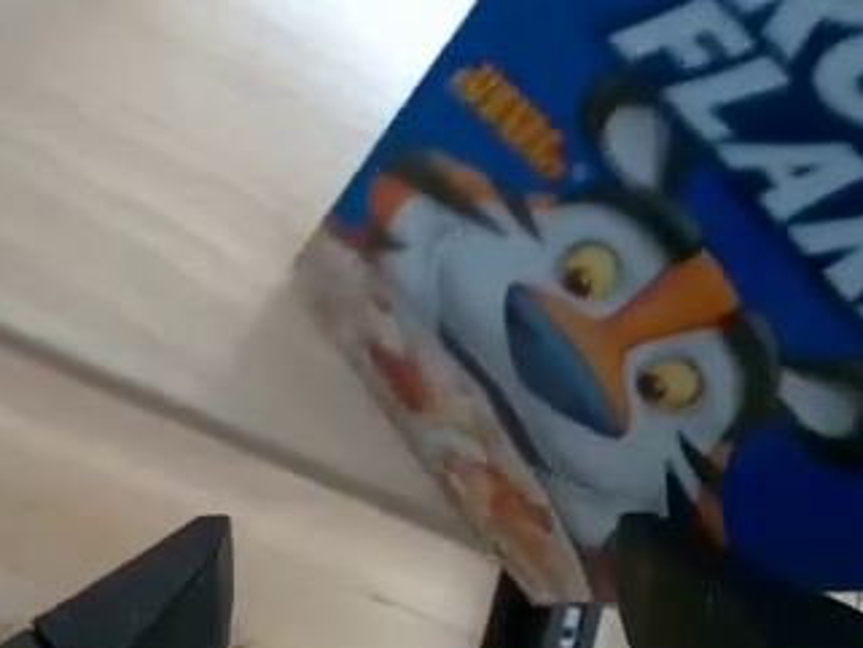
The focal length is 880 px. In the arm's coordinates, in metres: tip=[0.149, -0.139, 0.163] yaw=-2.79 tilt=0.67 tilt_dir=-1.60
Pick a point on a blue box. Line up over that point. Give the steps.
Blue box: at (767, 211)
Where the gripper would land: (224, 597)
Offset right in the picture ≈ 0.010 m
Offset up in the picture ≈ 0.023 m
Picture right, in the arm's axes = (cos(yaw), sin(yaw)) = (cos(-2.79), sin(-2.79)) = (-0.939, -0.344)
Picture up, in the arm's axes = (-sin(yaw), cos(yaw)) = (0.344, -0.939)
Move = offset right · picture right + offset up · picture up = 0.010 · (-0.939, -0.344) + 0.023 · (0.344, -0.939) = (-0.001, -0.025) m
Target = tip + move = (0.149, -0.139) + (-0.001, -0.025) = (0.148, -0.164) m
Distance to move = √((-0.001)² + (-0.025)²) = 0.025 m
Lined up already (within 0.02 m)? 0.025 ≥ 0.02, so no
